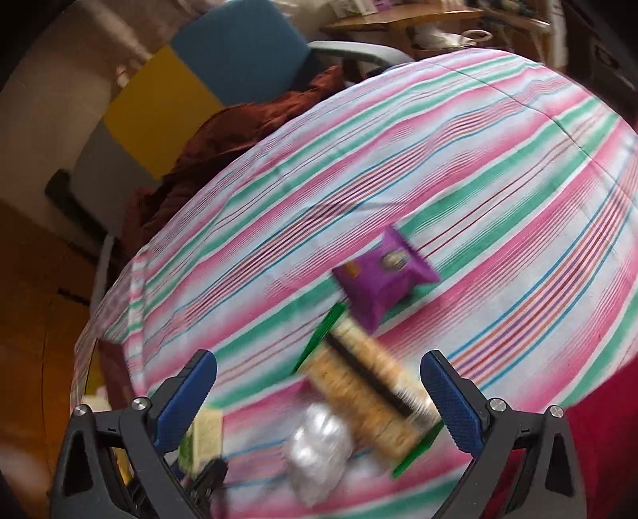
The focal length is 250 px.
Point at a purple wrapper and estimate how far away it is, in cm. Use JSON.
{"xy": [375, 280], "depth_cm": 15.0}
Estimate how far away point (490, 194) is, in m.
0.160
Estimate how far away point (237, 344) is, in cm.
21.6
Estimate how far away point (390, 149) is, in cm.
22.3
